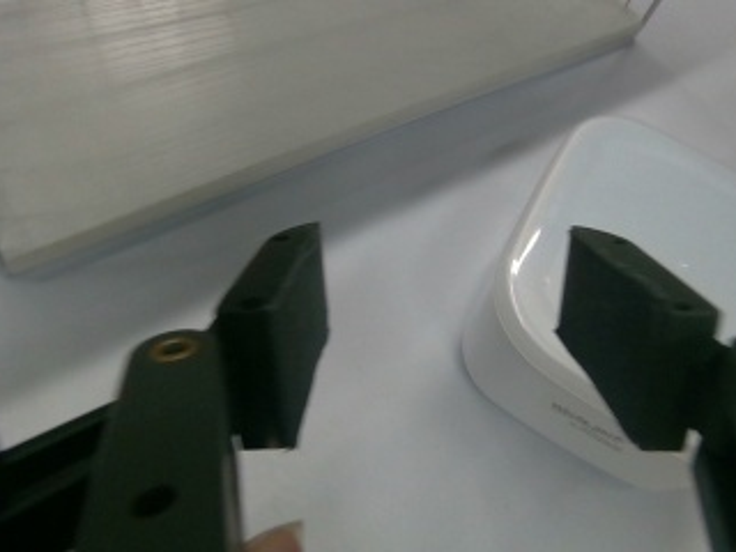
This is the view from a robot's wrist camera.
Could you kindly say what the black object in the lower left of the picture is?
It is one of the fingers of a gripper.

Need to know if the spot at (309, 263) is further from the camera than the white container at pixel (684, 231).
Nope

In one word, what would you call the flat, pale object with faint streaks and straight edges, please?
Board

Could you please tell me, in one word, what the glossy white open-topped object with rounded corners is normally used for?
Storage

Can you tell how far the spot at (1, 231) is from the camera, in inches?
~7.6 inches

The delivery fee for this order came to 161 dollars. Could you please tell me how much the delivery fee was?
161 dollars

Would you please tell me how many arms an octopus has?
An octopus has eight arms.

